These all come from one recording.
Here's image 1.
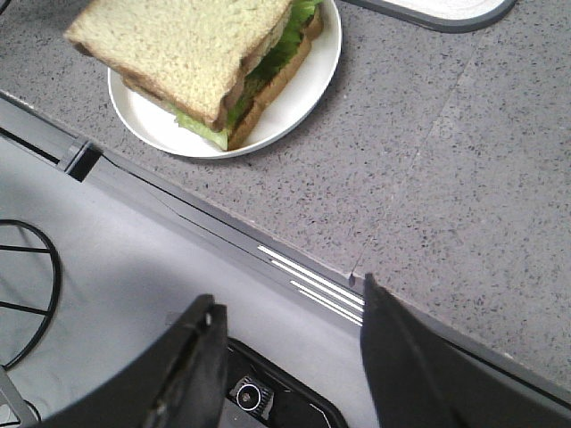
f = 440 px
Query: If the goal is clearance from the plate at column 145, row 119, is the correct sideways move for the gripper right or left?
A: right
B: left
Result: A
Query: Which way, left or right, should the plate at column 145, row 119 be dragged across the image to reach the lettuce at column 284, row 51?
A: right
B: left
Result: A
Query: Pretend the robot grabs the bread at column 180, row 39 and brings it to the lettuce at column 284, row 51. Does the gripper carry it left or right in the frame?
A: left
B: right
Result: B
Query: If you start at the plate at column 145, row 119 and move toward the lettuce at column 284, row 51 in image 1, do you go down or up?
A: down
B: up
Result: B
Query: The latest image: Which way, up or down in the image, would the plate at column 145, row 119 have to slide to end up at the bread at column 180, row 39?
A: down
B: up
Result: B
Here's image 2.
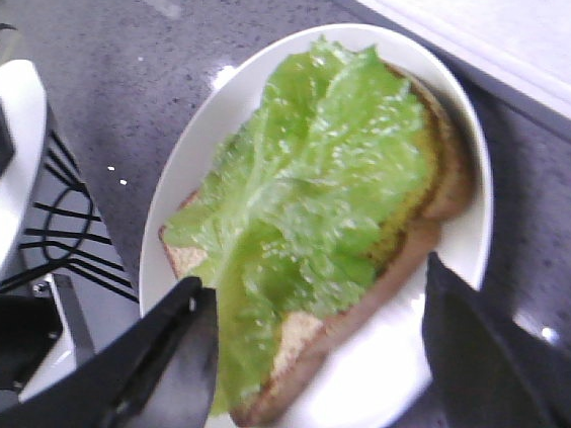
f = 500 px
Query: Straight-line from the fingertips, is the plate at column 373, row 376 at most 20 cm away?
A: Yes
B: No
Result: A
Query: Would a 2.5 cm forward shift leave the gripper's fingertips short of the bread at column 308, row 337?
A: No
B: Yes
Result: B
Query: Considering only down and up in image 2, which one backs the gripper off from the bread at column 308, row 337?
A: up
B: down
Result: A
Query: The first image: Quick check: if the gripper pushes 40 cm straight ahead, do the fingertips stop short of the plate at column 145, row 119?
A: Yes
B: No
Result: B
